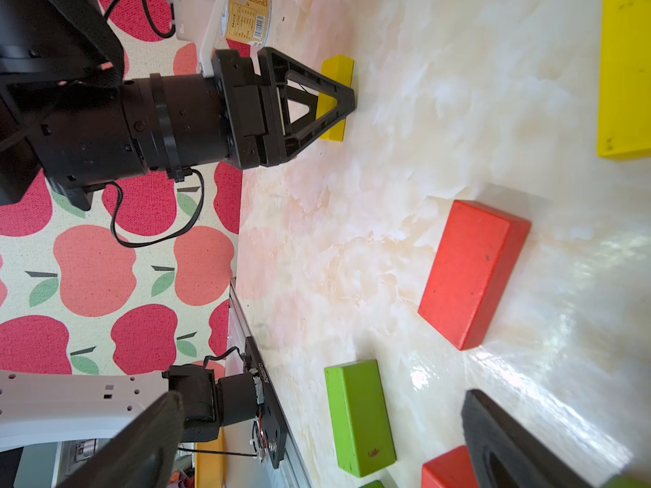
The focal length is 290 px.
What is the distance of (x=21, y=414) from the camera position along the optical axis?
26.5cm

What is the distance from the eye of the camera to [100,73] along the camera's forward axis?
0.498ft

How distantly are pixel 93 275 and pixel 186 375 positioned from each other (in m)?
0.357

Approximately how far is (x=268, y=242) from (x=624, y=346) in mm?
384

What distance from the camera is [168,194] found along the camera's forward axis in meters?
0.599

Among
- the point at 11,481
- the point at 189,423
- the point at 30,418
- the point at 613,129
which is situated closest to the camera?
the point at 613,129

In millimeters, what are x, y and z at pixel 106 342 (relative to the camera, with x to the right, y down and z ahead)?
(-487, 204, 639)

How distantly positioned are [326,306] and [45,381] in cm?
28.8

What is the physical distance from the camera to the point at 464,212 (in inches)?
5.29

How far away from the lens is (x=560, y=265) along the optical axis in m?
0.115

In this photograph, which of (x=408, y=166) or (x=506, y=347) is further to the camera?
(x=408, y=166)

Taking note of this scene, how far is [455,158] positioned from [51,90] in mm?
215

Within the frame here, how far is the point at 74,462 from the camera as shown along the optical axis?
715mm

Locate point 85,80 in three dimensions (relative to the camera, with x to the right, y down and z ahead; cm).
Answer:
(-12.6, -8.0, 15.0)

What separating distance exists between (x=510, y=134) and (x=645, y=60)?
4.6 centimetres

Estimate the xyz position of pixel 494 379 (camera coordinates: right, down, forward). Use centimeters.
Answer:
(7.8, 5.8, 13.8)

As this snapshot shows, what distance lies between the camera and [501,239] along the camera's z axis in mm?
120

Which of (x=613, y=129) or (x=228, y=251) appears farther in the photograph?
(x=228, y=251)

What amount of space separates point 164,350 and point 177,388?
0.387 meters

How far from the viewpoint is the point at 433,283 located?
5.86 inches

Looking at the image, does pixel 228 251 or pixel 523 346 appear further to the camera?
pixel 228 251

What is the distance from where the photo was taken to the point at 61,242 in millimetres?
547

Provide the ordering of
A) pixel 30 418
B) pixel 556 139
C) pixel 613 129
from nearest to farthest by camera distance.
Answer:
pixel 613 129
pixel 556 139
pixel 30 418
